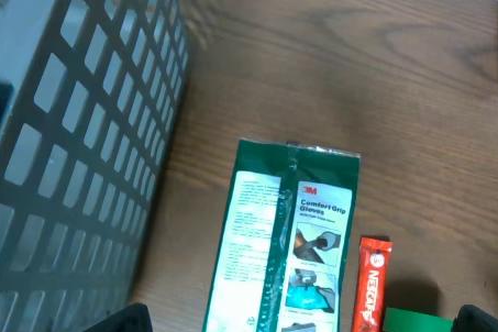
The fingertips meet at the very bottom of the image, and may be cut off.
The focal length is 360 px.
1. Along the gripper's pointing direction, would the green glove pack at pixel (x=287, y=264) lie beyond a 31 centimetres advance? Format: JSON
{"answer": false}
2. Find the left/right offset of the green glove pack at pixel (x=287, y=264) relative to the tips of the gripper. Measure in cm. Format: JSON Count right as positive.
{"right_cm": -1.2}
